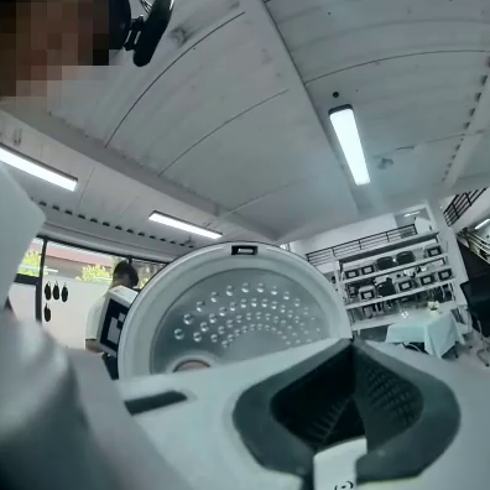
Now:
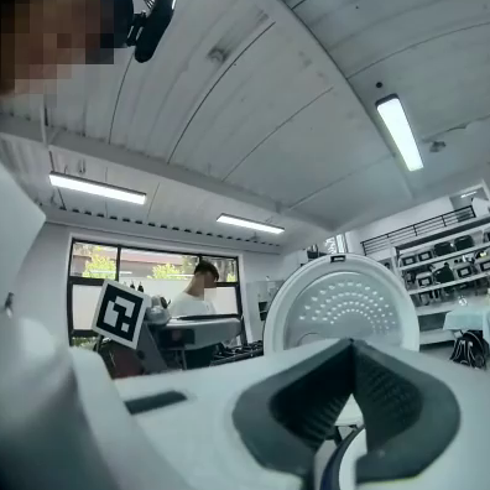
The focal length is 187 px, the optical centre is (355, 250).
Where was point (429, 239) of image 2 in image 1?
[372, 253]
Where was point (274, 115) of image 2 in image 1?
[223, 109]
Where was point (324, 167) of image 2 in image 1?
[270, 172]
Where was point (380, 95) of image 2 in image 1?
[335, 104]
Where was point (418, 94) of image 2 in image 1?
[373, 109]
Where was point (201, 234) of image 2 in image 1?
[132, 233]
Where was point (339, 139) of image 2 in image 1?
[288, 144]
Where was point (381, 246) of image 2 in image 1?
[325, 260]
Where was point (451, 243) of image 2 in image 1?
[393, 258]
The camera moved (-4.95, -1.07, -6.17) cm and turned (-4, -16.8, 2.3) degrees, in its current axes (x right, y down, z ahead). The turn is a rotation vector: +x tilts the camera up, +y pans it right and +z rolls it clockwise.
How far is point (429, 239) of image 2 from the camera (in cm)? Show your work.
In image 1: (372, 253)
Lens distortion: small
Corrected for the turn = (372, 253) rotated by (4, 16.8, -2.3) degrees = (430, 238)
Parallax in x = 430 − 429 = 1 px, too small to triangulate
Depth by eye ≈ 315.6 cm
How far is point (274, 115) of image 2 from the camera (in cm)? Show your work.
In image 1: (223, 109)
Lens distortion: too large to triangulate
Depth by eye ≈ 141.9 cm
